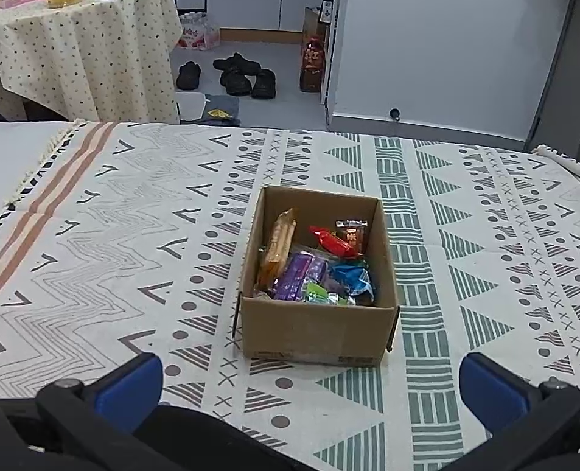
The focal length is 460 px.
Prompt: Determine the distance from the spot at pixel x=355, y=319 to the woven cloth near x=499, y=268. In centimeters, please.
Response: around 32.1 cm

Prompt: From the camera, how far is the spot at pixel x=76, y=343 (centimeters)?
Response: around 47.7 cm

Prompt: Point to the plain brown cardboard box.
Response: x=318, y=328

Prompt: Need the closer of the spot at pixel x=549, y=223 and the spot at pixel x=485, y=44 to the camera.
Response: the spot at pixel x=549, y=223

